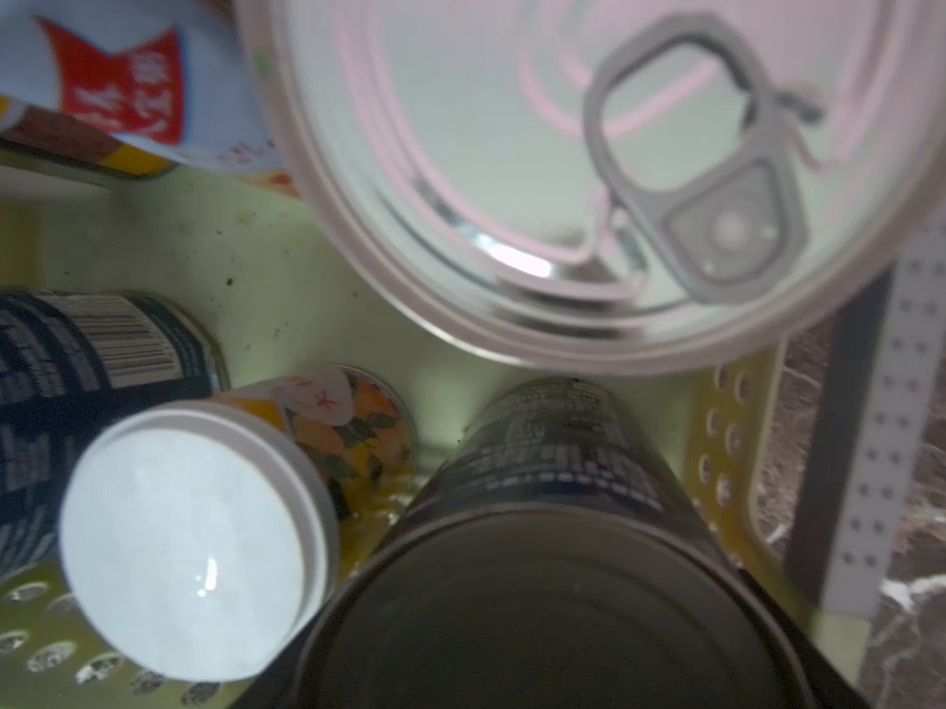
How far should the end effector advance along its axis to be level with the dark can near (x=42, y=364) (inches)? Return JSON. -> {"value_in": 1.5}
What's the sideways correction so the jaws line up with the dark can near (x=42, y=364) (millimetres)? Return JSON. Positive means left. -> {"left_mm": 134}
